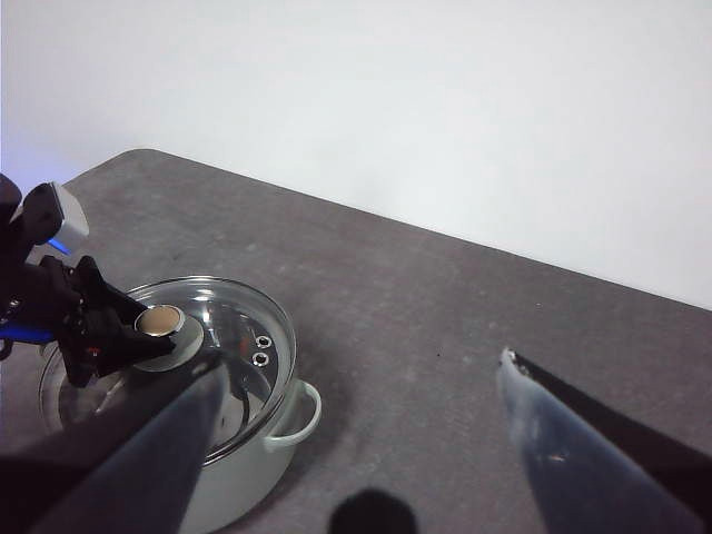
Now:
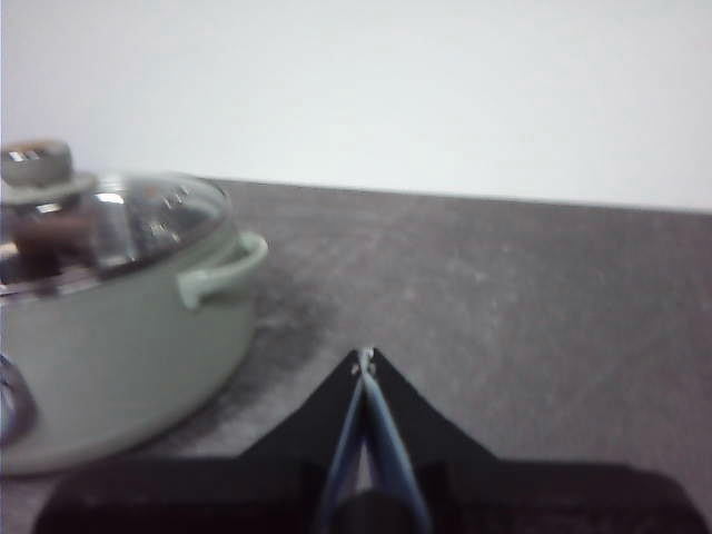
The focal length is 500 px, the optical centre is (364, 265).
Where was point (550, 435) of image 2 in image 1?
out of view
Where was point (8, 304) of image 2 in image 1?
hidden
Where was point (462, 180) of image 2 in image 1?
[467, 227]
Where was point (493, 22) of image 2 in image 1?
[517, 112]
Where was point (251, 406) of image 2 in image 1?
[297, 486]
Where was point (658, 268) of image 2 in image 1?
[605, 368]
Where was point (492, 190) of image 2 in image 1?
[491, 240]
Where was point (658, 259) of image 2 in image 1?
[608, 356]
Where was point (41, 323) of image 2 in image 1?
hidden
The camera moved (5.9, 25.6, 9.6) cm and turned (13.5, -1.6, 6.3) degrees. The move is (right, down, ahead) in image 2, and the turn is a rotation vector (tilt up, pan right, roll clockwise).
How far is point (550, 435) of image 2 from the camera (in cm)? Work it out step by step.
Same point in image 1: out of view, so can't triangulate
Estimated depth ≈ 33.4 cm
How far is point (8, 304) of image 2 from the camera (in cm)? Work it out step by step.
Same point in image 1: hidden, so can't triangulate
Estimated depth ≈ 25.6 cm
